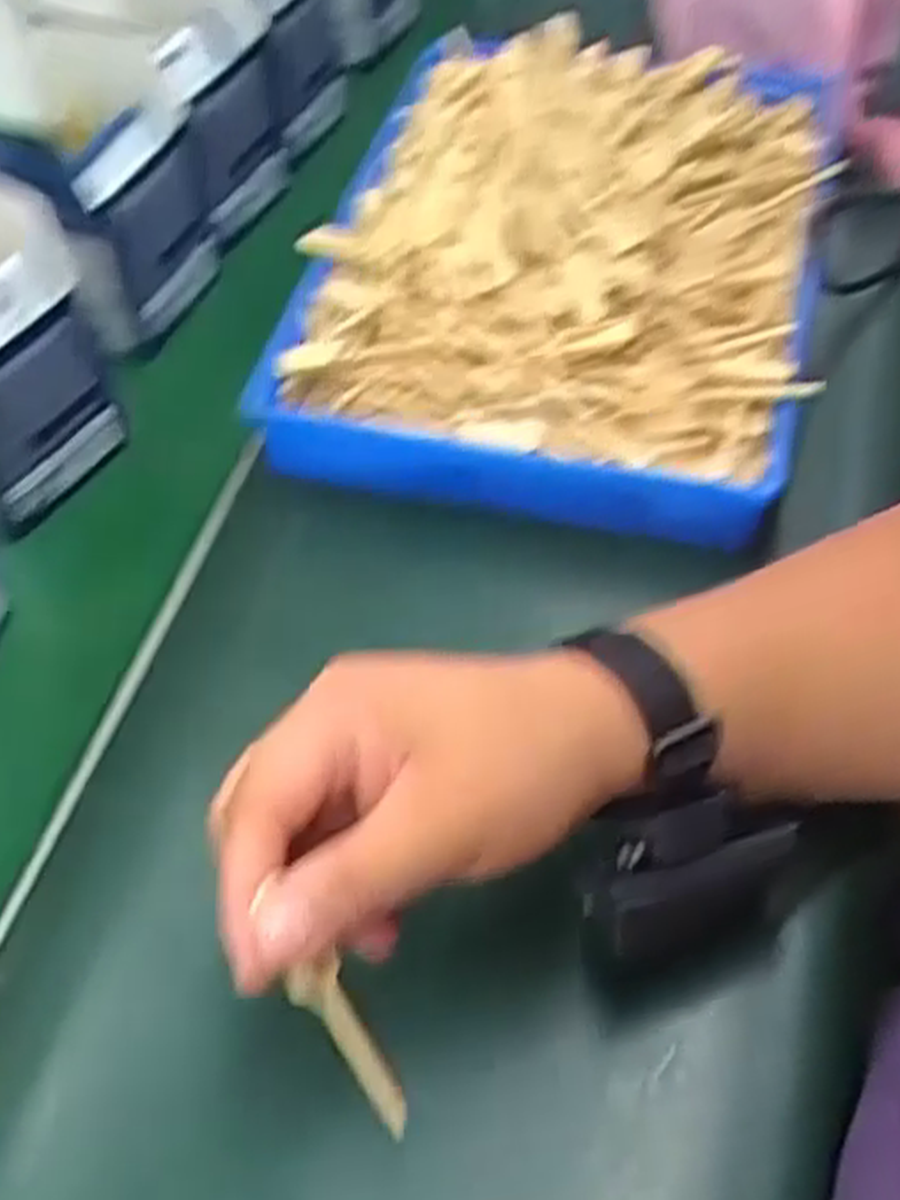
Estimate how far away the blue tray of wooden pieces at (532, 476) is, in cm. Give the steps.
Opposite edges: (245, 386), (790, 469)
Real size: about 27.2 cm
Size in the image = sqrt((790 - 245)^2 + (469 - 386)^2) = 551 px
Focal length: about 1170 px
Depth = focal length * real size / size in the image = 1170 * 27.2 / 551 = 57.8 cm
